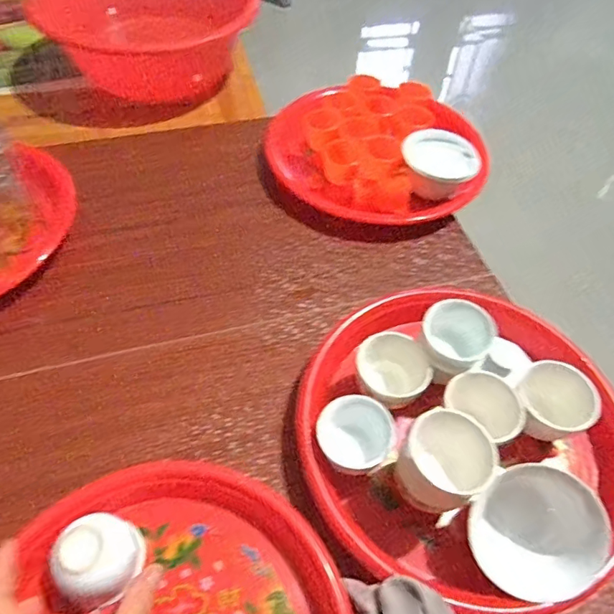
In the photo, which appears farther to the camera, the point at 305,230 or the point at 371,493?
the point at 305,230

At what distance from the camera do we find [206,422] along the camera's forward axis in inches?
15.92

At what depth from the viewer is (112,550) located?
30.7cm

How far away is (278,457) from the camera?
0.384 metres

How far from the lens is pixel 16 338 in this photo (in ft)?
1.471

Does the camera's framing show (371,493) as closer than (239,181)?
Yes

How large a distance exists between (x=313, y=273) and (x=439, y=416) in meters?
0.205

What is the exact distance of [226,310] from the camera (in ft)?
1.558

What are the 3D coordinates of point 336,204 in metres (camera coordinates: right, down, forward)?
(0.032, -0.109, 0.516)

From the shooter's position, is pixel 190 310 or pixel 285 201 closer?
pixel 190 310

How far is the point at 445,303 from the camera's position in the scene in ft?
1.273

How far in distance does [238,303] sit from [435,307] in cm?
19.2

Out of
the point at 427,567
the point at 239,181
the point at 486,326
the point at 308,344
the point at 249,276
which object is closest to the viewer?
the point at 427,567

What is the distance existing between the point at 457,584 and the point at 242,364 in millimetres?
237

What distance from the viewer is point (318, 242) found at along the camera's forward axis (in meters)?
0.506

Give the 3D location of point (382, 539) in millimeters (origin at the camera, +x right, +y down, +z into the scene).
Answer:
(55, 167, 349)

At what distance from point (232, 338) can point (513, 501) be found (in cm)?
26.6

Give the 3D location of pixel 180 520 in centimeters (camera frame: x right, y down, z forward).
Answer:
(-9.1, 15.3, 34.6)

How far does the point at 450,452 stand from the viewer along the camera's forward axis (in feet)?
1.112

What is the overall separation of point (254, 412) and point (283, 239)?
0.193m

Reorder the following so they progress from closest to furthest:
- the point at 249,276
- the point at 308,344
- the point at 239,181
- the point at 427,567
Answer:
the point at 427,567 → the point at 308,344 → the point at 249,276 → the point at 239,181

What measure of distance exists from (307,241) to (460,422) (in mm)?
255

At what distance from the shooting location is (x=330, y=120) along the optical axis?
1.769ft
